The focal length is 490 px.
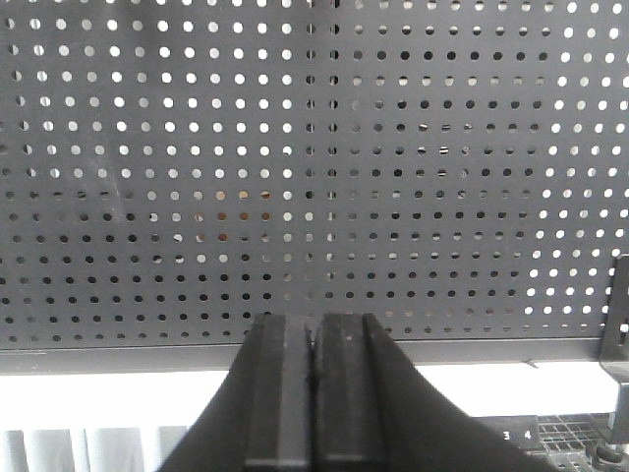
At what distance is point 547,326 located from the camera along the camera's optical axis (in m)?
0.391

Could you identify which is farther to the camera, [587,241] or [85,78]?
[587,241]

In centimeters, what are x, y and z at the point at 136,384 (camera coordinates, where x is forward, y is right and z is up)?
(38.0, -13.8, -12.8)

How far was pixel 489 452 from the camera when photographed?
0.062 metres

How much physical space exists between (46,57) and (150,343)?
0.709 ft

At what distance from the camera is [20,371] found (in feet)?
1.246

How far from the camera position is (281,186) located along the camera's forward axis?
34.9cm

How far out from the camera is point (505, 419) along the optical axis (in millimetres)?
375

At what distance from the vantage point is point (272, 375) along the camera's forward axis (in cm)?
8.7

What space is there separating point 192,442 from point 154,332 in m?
0.332

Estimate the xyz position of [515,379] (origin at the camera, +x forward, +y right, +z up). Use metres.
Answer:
(0.388, 0.160, -0.126)

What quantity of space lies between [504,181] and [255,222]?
18.3 cm

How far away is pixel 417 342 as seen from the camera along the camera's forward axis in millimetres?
388

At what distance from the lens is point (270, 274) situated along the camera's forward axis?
36.8 cm

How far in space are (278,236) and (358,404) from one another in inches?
11.13

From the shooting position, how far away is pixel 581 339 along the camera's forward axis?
15.50 inches

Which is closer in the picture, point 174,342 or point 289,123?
point 289,123

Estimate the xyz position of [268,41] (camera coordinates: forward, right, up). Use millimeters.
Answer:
(322, -30, 118)

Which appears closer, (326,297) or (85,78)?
(85,78)

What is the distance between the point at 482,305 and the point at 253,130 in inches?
8.67

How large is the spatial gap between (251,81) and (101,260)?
17.0 cm
